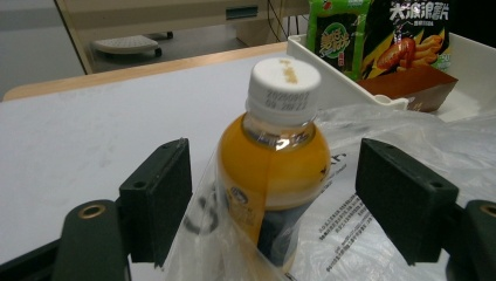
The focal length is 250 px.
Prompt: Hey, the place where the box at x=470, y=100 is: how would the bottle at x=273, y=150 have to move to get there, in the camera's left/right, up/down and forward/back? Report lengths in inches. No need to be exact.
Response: Right by 14 in, up by 3 in and forward by 12 in.

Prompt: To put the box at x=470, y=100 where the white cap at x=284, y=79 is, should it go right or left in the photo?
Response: Left.

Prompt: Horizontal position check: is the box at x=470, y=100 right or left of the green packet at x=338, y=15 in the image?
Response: Right.

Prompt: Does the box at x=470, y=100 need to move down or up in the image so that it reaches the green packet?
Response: Up.

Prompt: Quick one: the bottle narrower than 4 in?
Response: Yes.

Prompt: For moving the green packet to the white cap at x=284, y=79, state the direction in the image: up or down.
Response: Down.

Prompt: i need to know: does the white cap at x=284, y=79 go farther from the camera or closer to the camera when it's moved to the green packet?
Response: Farther.

